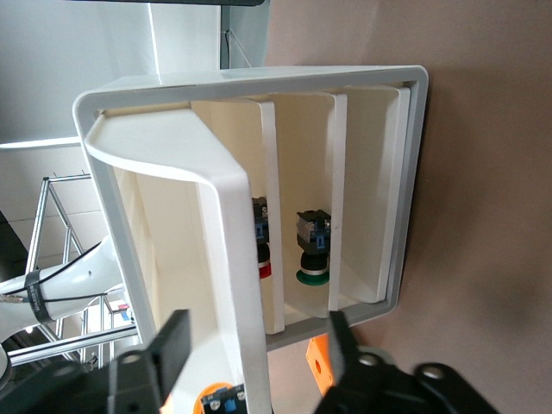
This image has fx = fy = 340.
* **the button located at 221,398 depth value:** 20cm.
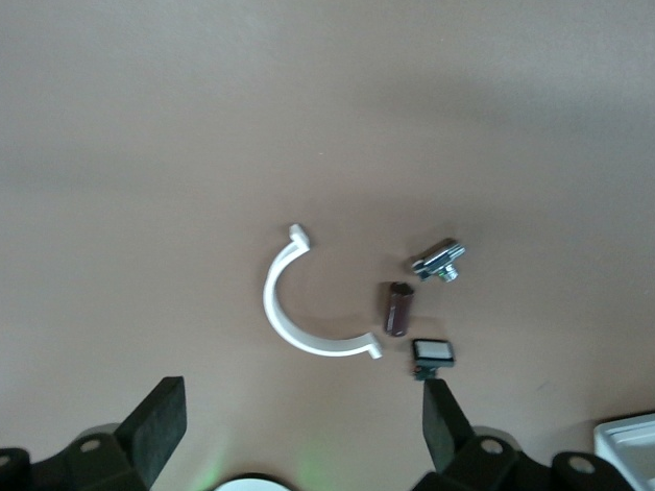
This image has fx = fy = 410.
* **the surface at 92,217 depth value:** 45cm.
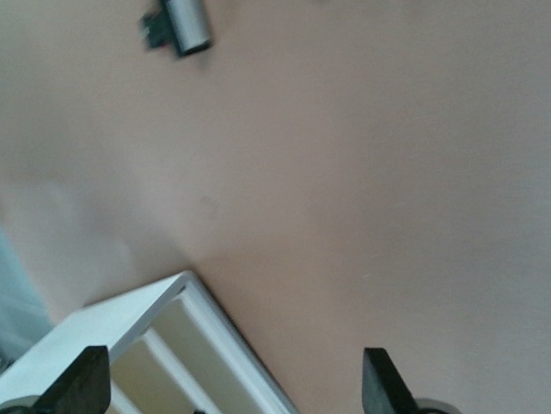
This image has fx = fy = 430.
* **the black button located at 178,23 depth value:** 32cm.
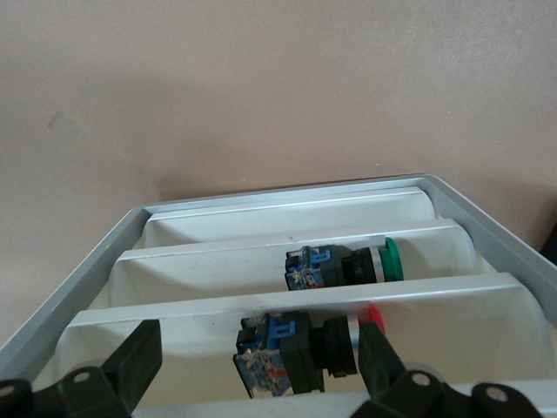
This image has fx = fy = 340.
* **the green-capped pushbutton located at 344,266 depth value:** 23cm.
